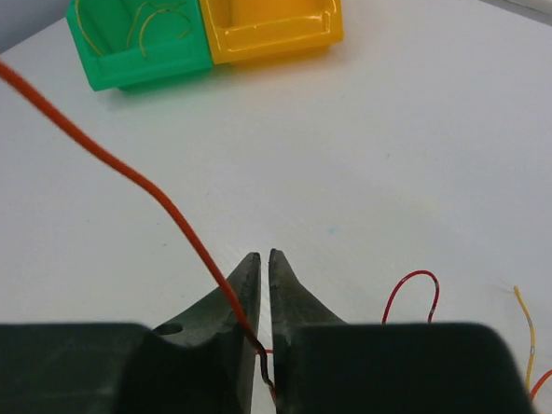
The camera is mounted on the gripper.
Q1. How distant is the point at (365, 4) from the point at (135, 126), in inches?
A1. approx 11 in

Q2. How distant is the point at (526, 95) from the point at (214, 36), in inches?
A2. approx 10 in

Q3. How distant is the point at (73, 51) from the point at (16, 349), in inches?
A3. approx 20 in

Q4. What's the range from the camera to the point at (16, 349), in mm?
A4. Approximately 33 mm.

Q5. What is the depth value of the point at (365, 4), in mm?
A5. I'd estimate 388 mm.

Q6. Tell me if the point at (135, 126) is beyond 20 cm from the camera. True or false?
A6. True.

